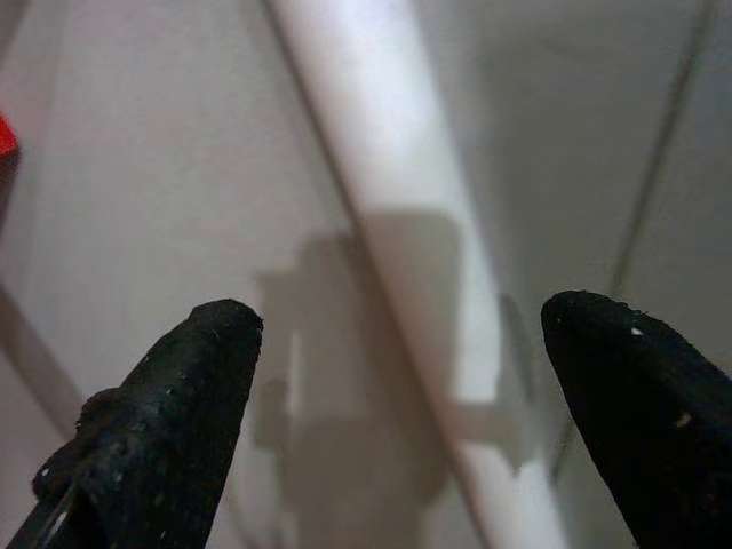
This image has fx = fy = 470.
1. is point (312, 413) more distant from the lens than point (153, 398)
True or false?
true
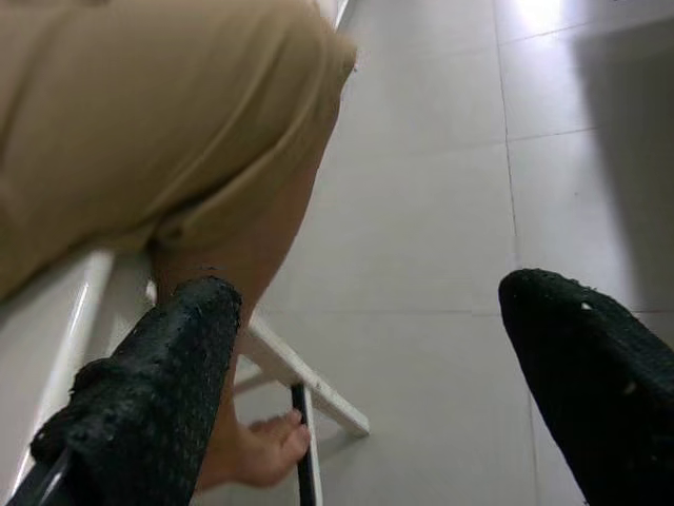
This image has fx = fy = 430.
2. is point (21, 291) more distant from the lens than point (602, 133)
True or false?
false
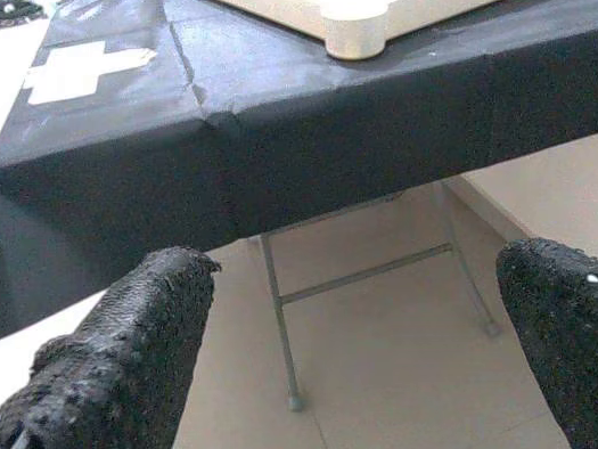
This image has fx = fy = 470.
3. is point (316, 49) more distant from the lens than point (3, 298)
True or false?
true
